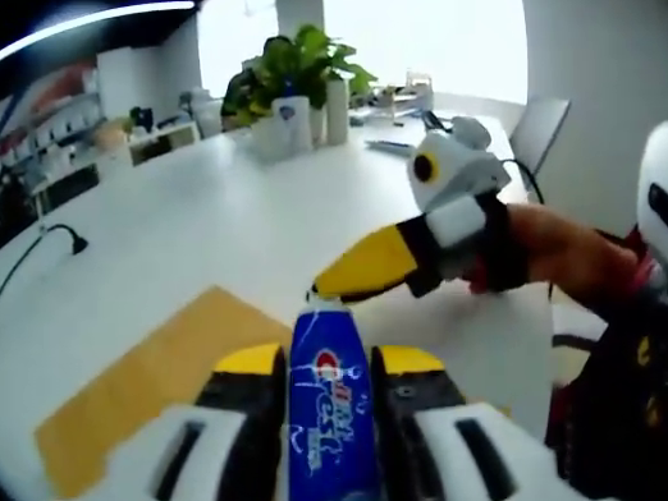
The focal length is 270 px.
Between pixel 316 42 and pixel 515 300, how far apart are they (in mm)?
774

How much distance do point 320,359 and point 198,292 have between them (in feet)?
0.61

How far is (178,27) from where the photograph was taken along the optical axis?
9.821 ft

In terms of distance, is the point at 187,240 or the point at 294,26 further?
the point at 294,26

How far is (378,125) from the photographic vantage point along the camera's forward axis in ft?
3.22

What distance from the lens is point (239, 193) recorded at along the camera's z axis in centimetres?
44.2

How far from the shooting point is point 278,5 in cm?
216.9

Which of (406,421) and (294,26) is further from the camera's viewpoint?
(294,26)

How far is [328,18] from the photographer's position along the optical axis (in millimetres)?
2052

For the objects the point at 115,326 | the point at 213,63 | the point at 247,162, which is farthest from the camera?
the point at 213,63

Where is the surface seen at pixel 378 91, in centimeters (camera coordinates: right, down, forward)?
(20.5, -72.4, 106.2)

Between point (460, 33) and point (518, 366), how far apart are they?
101.27 inches

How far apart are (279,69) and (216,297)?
0.73m

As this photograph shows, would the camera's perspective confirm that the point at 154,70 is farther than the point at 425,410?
Yes

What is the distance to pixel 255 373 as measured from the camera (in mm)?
89

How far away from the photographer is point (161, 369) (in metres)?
0.13

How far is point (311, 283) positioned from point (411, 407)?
17.9 centimetres

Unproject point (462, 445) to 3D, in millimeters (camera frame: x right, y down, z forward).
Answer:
(33, 50, 49)

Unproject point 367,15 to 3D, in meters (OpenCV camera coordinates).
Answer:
(0.343, -2.269, 1.855)

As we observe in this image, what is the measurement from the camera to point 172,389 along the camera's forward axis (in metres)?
0.12

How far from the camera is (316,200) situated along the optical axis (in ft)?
1.30

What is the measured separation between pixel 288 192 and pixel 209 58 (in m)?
4.58

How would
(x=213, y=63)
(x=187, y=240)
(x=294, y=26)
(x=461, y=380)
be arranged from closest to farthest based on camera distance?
(x=461, y=380), (x=187, y=240), (x=294, y=26), (x=213, y=63)
